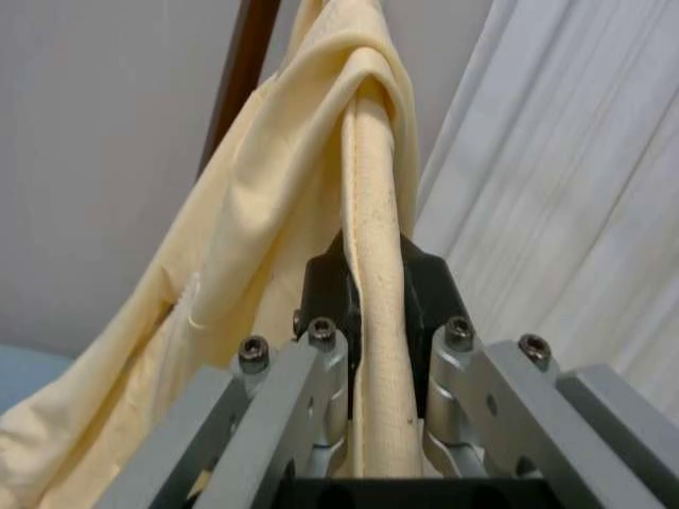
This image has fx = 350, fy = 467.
> Please report the distance between the lens and the spot at pixel (259, 438). I need it in meters.
0.063
> Please report the distance between the lens and the spot at pixel (407, 153). I need it in meters.
0.148
> Please report the distance between the lens and the spot at pixel (362, 50). I need it in meters.
0.134
> Please report the distance between the lens and the spot at pixel (327, 301). I need it in meters.
0.101
